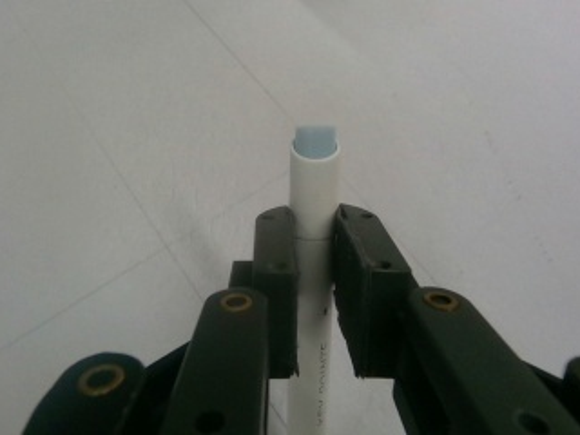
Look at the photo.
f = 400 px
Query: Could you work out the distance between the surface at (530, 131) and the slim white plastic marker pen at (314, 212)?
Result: 194 millimetres or so.
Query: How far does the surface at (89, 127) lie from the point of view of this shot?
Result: Looks like 205 millimetres.
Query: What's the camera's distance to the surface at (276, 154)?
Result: I'd say 208 millimetres.
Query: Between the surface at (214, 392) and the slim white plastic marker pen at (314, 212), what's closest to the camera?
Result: The surface at (214, 392) is nearer the lens.
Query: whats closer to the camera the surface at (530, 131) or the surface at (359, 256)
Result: The surface at (359, 256), it seems.
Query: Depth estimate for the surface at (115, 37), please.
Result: 230 millimetres.
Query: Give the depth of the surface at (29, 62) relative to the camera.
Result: I'd estimate 217 millimetres.
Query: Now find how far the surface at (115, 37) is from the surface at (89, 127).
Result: Roughly 65 millimetres in a straight line.
